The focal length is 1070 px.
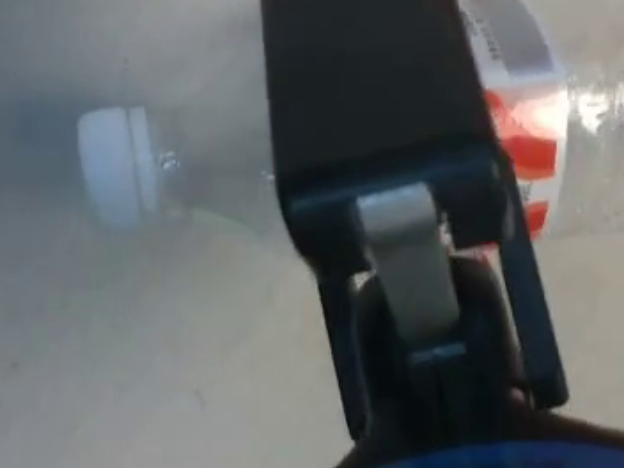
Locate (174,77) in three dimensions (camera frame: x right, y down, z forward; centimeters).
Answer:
(-3.9, -4.4, 30.6)

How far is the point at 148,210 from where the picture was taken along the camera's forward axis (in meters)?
0.28

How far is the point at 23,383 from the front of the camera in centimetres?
36.3

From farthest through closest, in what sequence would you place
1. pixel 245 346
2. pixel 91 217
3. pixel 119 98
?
pixel 245 346, pixel 91 217, pixel 119 98

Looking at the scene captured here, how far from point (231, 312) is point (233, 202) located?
9.1 cm

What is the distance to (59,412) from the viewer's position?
0.38 meters

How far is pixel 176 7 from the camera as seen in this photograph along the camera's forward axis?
0.29 meters

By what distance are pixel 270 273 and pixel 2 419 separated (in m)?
0.11

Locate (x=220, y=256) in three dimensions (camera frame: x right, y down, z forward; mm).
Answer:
(-30, 7, 348)

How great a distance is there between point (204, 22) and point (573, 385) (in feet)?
0.71

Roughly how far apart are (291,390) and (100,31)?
15.8 cm

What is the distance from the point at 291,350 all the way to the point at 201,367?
0.107 ft

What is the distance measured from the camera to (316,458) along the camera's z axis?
418mm

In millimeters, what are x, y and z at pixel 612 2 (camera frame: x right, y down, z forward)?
(87, -66, 320)

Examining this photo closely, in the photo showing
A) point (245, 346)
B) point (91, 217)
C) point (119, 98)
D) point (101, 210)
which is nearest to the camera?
point (101, 210)

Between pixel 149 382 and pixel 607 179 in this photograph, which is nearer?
pixel 607 179

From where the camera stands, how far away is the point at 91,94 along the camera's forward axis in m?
0.30

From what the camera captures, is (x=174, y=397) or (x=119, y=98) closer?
(x=119, y=98)

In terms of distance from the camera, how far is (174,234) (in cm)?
33.9

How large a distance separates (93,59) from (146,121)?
3.3cm

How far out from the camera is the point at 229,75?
12.18 inches

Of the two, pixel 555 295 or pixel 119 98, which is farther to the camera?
pixel 555 295

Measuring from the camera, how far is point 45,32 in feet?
0.95
